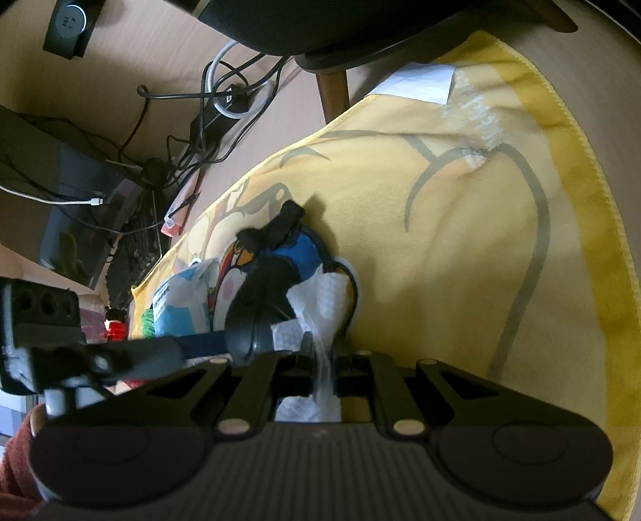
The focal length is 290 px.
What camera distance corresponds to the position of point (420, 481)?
3.9 centimetres

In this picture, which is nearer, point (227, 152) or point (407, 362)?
point (407, 362)

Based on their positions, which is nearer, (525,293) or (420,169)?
(525,293)

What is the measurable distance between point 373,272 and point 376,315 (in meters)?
0.024

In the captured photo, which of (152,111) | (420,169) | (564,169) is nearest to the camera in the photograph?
(564,169)

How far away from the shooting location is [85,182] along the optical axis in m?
0.351

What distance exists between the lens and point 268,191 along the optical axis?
10.66 inches

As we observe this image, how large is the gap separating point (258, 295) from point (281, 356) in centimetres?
7.8

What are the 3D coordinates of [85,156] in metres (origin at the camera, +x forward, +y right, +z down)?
(0.305, -0.334, -0.161)

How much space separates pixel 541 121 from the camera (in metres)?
0.108

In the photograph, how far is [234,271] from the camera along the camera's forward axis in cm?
27.6

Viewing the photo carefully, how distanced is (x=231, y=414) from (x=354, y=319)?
114 millimetres

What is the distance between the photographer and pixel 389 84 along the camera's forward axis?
18.1cm

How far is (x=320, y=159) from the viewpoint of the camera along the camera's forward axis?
222mm

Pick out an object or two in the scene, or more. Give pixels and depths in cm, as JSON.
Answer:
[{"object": "yellow cloth", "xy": [481, 240], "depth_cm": 12.4}, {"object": "keyboard", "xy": [132, 260], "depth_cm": 53.0}, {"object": "small red toy", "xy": [116, 327], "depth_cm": 57.1}, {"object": "green crochet toy", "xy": [147, 321], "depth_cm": 33.5}, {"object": "packet", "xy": [180, 305], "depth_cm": 27.5}]

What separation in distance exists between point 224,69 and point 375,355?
45.0 centimetres

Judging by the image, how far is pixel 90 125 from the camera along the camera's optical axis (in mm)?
389

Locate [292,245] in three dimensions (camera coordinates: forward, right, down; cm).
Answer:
(19.2, -1.8, -1.5)
